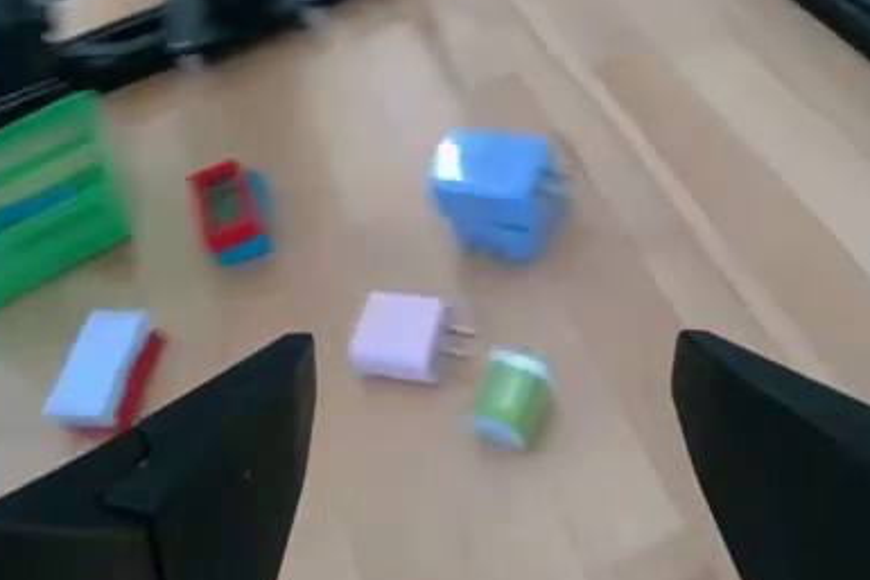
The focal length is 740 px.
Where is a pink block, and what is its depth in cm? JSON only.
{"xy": [401, 321], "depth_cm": 37.1}
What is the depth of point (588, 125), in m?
0.465
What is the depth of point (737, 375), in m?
0.088
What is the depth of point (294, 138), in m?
0.520
